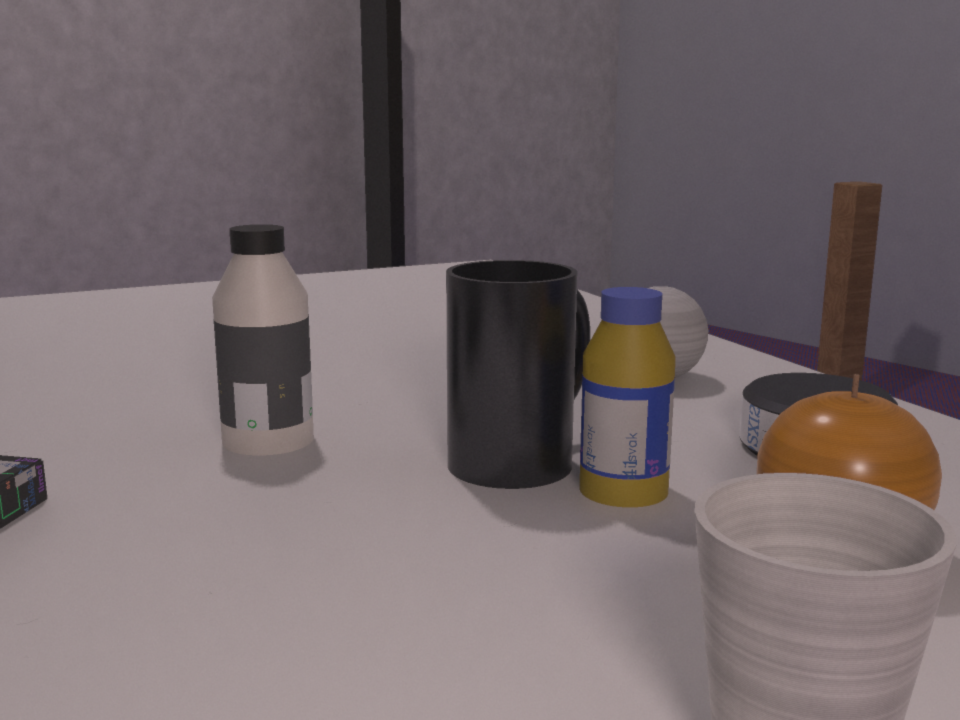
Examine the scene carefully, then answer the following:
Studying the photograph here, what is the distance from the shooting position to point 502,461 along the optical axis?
0.530 m

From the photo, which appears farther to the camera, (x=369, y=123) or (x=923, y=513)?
(x=369, y=123)

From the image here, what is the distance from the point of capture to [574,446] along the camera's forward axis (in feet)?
1.956

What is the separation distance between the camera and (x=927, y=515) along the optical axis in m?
0.299

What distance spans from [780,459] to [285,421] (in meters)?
0.278

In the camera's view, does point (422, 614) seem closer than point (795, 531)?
No

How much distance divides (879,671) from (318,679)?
0.189 metres

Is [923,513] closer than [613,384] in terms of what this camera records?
Yes

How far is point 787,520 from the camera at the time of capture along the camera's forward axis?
0.329 metres

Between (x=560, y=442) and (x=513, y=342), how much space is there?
64 millimetres

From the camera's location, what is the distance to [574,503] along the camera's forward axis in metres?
0.515

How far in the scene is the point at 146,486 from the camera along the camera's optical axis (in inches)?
21.10

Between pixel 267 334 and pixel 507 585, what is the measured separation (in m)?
0.215

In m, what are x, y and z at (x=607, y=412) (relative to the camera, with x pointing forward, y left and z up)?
(0.501, -0.063, -0.026)

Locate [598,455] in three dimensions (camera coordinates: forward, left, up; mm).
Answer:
(510, -59, -48)

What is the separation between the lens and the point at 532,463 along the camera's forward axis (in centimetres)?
53.2

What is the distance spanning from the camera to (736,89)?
4.078 metres
